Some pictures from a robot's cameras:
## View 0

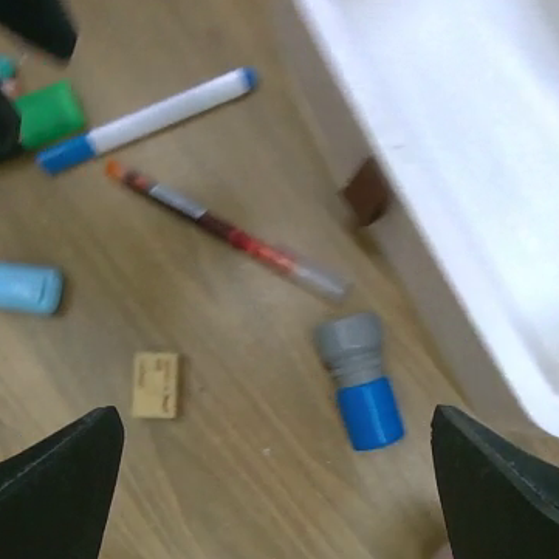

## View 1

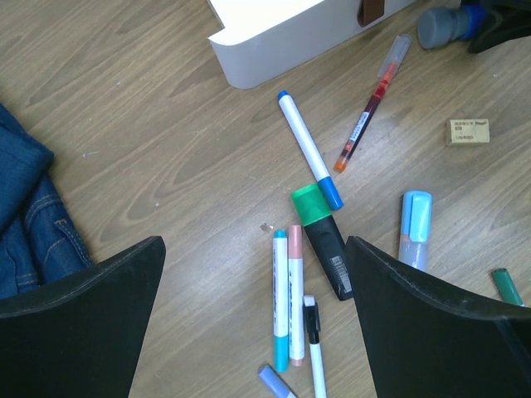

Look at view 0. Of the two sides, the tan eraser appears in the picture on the left.
